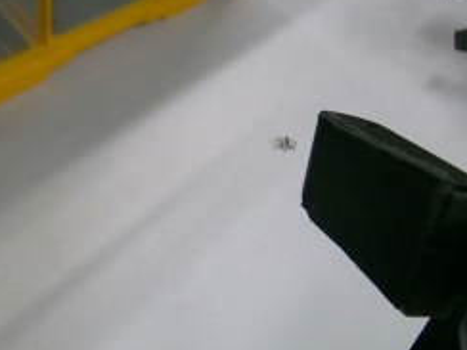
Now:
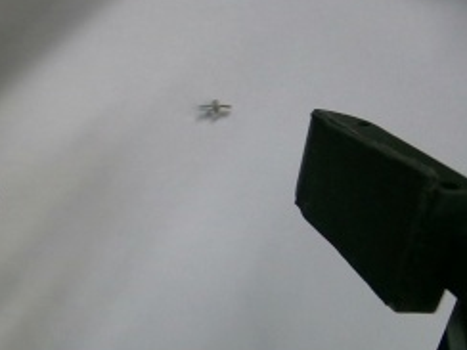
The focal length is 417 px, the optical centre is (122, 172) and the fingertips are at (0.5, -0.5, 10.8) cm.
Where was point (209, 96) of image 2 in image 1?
[283, 133]
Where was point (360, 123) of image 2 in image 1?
[369, 125]
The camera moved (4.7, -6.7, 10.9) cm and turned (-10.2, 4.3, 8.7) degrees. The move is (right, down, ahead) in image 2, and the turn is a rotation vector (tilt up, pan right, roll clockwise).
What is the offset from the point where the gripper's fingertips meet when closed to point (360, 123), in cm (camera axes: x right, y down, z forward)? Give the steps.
Match in image 1: (369, 125)
Lens distortion: small
Corrected for the turn = (369, 125) rotated by (10.2, -4.3, -8.7) degrees = (323, 16)
Parallax in y = 16 - 123 = -107 px
Pixels from centre = 16 - 172 = -156 px
Depth = (focal length * move down - pixels from centre * move ahead) / parallax = (417 * (-6.7) - (-156) * 10.9) / (-107) = (-2793.9 - (-1700.4)) / (-107) = -1093.5 / (-107) = 10.2 cm
Right of the camera = (x - centre x) * depth / focal length = (360 - 122) * 10.2 / 417 = 5.8 cm
Down from the camera = (y - centre y) * depth / focal length = (123 - 172) * 10.2 / 417 = -1.2 cm
From the fingertips = (right, down, depth) - fingertips = (5.8, -1.2, 10.2) - (0.5, -0.5, 10.8) = (5.3, -0.7, -0.6) cm
Would closing now pinch that exact spot? no
